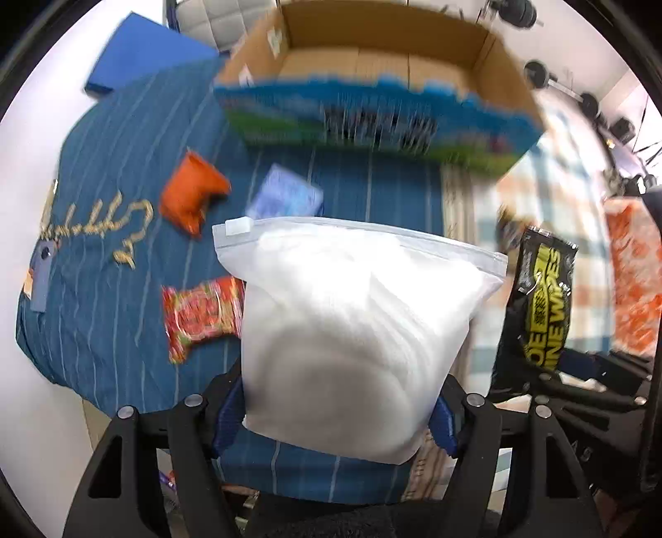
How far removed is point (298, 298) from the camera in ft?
0.289

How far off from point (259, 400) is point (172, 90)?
49.7 cm

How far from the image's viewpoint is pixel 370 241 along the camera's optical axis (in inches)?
3.65

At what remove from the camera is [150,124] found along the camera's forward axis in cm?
27.7

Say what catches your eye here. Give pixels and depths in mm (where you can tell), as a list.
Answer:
- pale blue tissue pack (286,198)
- red wet-wipe pack (198,314)
- orange packet (190,198): 252 mm
- open cardboard box (381,70): 267 mm
- blue striped cloth (103,165)

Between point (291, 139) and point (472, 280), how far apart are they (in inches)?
10.15

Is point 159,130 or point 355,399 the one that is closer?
point 355,399

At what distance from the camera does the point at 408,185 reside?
263 millimetres

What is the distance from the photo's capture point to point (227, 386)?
85mm

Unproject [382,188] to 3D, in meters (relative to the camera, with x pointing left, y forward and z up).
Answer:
(-0.054, 0.263, 0.099)

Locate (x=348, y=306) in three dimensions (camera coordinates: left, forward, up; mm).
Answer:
(-5, 85, -9)

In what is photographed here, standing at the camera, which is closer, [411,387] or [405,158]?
[411,387]

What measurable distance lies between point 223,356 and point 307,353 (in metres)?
0.204

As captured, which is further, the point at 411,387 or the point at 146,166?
the point at 146,166

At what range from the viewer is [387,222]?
0.842ft

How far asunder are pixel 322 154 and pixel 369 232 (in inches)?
8.64

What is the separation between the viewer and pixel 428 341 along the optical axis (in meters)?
0.085

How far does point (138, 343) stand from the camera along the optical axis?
25.5 cm
